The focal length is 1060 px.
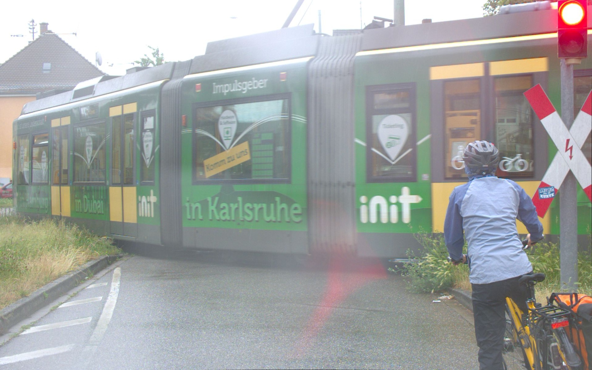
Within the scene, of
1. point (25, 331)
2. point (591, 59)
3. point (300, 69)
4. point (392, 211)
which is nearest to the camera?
point (25, 331)

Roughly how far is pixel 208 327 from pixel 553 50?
5500 mm

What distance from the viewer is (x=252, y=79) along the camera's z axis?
1545cm

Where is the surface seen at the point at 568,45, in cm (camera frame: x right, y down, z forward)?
(324, -159, 1247)

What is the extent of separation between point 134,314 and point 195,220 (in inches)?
225

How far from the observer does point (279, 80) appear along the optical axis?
49.1ft

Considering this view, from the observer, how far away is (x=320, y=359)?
8.49 metres

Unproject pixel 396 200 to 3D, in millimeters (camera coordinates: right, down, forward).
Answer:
(1325, 254, 13728)

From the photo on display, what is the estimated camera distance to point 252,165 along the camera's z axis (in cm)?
1555

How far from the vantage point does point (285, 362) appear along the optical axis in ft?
26.9

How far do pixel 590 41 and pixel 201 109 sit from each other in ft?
20.9

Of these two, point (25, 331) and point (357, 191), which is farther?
point (357, 191)

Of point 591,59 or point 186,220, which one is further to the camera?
point 186,220

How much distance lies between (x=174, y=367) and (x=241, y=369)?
52 cm

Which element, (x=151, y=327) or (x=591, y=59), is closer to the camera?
(x=151, y=327)

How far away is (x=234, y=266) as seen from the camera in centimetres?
1655

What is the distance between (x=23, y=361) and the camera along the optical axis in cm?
866

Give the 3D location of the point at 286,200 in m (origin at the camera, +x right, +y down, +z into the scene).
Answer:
(-0.10, 0.27, 14.92)

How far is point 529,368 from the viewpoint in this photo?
244 inches

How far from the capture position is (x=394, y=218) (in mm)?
13723

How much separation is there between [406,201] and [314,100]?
2042mm

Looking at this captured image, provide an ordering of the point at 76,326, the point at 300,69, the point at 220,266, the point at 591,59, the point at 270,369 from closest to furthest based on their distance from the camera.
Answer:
the point at 270,369 < the point at 76,326 < the point at 591,59 < the point at 300,69 < the point at 220,266

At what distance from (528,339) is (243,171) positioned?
32.5ft
